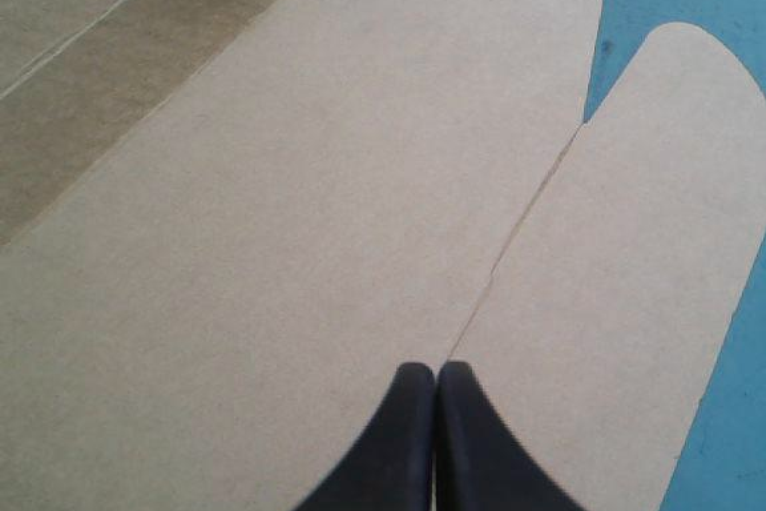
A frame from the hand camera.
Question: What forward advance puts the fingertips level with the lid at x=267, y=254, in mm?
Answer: About 175mm, forward only.

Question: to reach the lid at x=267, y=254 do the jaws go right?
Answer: nope

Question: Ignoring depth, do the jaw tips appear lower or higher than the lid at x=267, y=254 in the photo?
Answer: The jaw tips are lower in the photo.

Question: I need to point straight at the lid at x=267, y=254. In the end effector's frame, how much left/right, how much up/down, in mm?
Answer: You'd move 73mm left and 41mm down.

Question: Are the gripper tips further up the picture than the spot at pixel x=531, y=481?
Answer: Yep.

